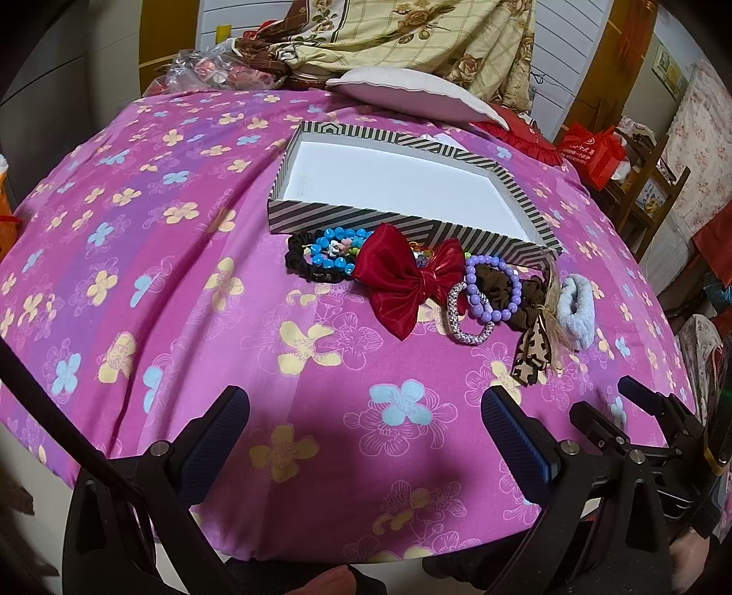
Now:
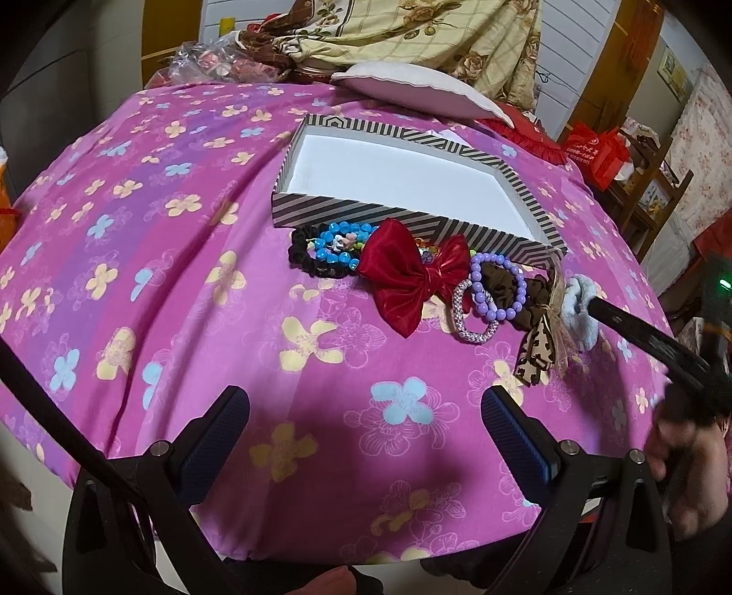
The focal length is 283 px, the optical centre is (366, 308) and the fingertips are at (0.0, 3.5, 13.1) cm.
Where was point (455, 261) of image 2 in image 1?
[449, 264]
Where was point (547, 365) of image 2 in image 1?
[544, 365]
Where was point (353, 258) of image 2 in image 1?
[349, 263]
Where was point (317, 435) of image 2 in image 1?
[317, 436]
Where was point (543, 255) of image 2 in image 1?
[538, 255]
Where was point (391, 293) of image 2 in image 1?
[386, 296]
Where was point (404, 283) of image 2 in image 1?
[399, 287]
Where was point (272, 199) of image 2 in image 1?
[268, 206]
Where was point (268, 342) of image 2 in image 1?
[266, 345]
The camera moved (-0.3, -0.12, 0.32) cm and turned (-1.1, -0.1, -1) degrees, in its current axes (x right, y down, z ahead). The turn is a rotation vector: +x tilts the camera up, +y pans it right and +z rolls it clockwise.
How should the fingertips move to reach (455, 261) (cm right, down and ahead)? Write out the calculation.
Match in image 1: (449, 264)
Lens distortion: small
Without the rotation = (449, 264) rotated by (1.1, 0.1, 1) degrees = (451, 260)
Disparity in x = 451 - 455 = -4 px, too small to triangulate
Depth by eye: about 22.2 cm
Right of the camera: about 7.3 cm
Down from the camera: about -3.8 cm
Offset = (right, down, depth) - fingertips = (7.3, -3.8, 22.2) - (0.0, 3.5, 13.1) = (7.3, -7.3, 9.1) cm
Would closing now pinch that exact spot? no
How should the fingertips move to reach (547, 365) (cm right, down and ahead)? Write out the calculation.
Match in image 1: (544, 365)
Lens distortion: too large to triangulate
Depth by eye: about 19.0 cm
Right of the camera: about 14.6 cm
Down from the camera: about 4.6 cm
Offset = (right, down, depth) - fingertips = (14.6, 4.6, 19.0) - (0.0, 3.5, 13.1) = (14.6, 1.1, 5.9) cm
Would closing now pinch that exact spot? no
